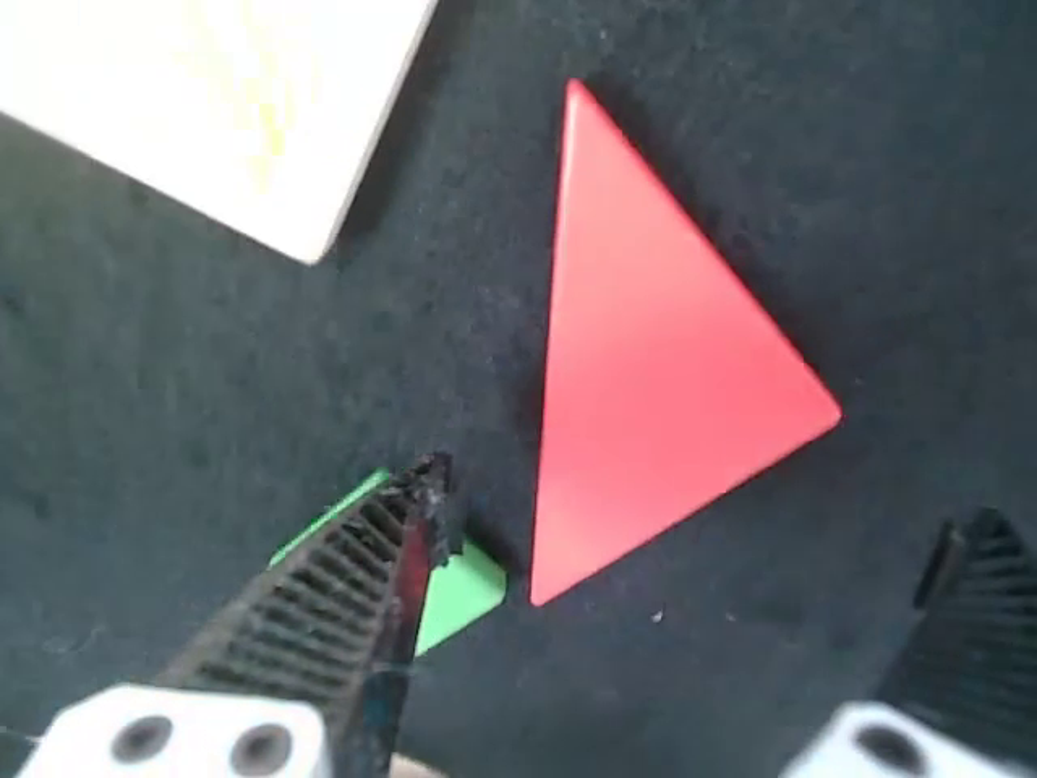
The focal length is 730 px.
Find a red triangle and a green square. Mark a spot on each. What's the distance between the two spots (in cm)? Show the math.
Red triangle: pixel (648, 359), depth ~ 11.7 cm
Green square: pixel (446, 592), depth ~ 14.5 cm
Difference across the image ~ 5.7 cm
Depth difference = 14.5 - 11.7 = 2.8 cm
Distance = sqrt(difference across the image**2 + depth difference**2) = sqrt(5.7**2 + 2.8**2) = 6.4 cm
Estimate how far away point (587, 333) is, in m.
0.12
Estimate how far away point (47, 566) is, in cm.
16.0
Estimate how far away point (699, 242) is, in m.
0.11
